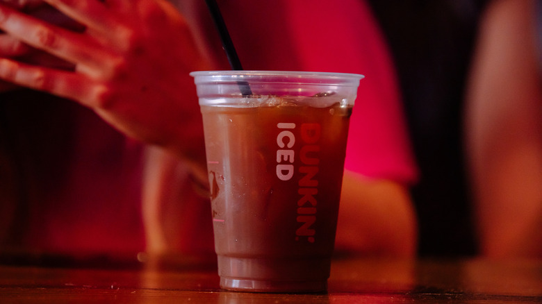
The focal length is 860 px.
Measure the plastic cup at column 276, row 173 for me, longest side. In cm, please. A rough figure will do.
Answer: 12 cm or so.
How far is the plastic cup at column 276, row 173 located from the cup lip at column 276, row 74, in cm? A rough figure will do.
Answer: 6 cm or so.
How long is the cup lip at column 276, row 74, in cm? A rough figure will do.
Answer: Around 10 cm long.
